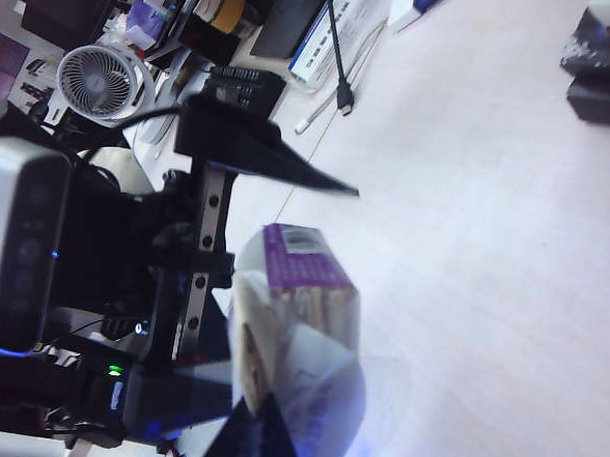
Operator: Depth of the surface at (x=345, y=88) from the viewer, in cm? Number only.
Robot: 55.7
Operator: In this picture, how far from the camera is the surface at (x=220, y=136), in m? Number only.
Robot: 0.211
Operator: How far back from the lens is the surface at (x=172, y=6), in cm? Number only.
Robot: 115.6
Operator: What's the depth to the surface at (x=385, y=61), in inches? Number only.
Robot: 21.1
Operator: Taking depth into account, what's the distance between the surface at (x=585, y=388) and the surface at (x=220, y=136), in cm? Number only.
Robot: 22.5
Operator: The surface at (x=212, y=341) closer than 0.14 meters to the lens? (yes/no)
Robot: No
